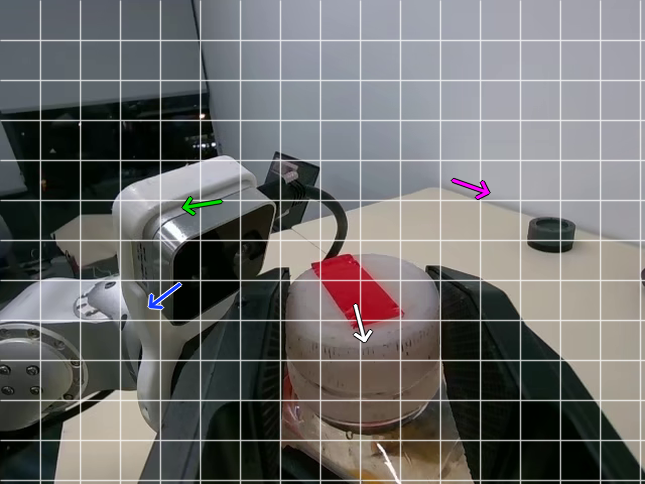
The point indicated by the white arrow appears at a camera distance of 7.8 cm.
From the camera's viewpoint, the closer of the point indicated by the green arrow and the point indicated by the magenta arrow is the point indicated by the green arrow.
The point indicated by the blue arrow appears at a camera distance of 13.0 cm.
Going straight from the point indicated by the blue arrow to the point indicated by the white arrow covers 8.3 cm.
